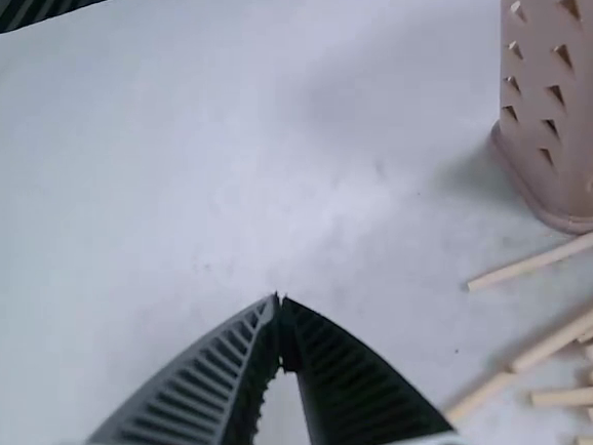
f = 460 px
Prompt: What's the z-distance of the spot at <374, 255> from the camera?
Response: About 208 millimeters.

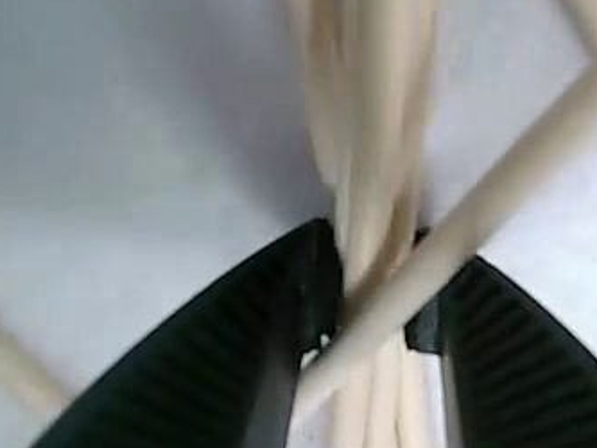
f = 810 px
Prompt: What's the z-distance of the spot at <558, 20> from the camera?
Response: About 104 millimeters.

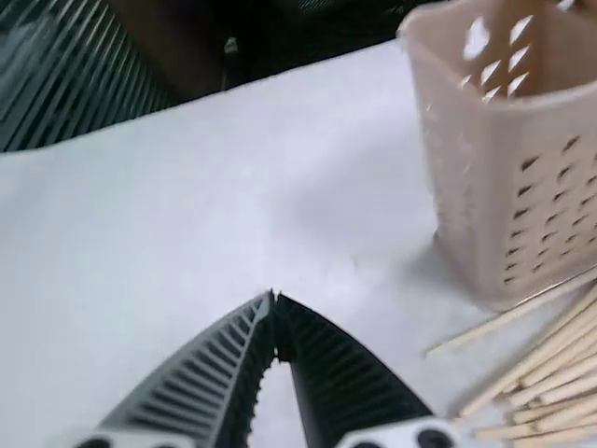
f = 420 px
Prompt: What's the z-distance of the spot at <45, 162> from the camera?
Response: About 499 millimeters.

